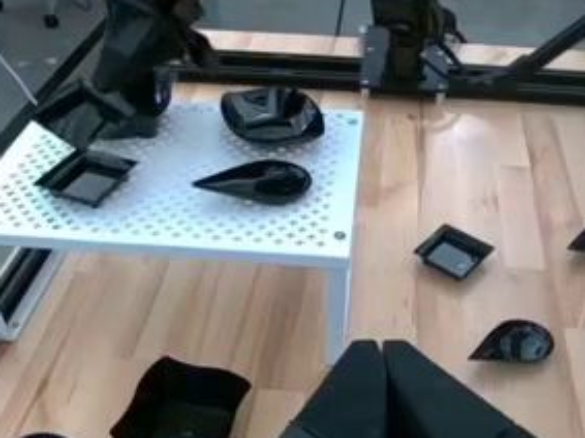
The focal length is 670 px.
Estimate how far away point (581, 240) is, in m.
0.699
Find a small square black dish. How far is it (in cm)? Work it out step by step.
Location: (453, 253)
Edges: (429, 240), (477, 264)
Apparent size = √((477 − 429)² + (264 − 240)²) = 54 px
Physical size ≈ 5.5 cm
Distance = focal length × physical size / apparent size = 670 × 5.5 / 54 = 68.2 cm
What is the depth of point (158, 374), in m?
0.544
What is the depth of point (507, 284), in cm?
67.3
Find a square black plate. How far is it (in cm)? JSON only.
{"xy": [91, 172], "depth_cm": 54.9}
